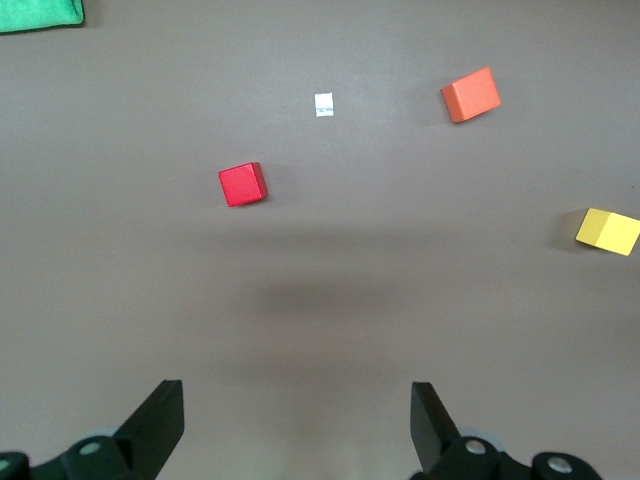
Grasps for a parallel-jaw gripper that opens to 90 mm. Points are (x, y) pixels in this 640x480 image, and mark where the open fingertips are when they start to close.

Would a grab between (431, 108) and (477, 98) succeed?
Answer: No

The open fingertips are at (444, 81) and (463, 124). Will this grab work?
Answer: Yes

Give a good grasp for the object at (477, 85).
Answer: [[442, 108], [496, 83]]

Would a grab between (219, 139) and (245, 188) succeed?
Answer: No

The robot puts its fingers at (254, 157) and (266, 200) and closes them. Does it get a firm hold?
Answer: Yes

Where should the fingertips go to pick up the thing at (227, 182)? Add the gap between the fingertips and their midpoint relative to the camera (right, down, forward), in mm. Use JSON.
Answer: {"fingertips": [[233, 156], [253, 210]], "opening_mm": 80, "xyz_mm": [-112, -86, 548]}

